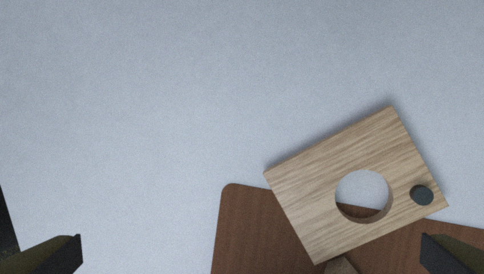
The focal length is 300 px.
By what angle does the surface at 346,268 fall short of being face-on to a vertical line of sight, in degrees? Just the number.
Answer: 66
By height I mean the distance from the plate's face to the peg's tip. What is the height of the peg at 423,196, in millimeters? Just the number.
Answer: 8
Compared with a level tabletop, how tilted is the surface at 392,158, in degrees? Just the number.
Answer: 0
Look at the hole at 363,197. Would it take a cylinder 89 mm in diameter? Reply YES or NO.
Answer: NO.
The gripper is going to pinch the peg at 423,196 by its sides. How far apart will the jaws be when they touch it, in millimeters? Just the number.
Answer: 14
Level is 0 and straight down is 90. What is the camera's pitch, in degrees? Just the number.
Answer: 79
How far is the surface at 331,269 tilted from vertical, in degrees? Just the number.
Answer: 0
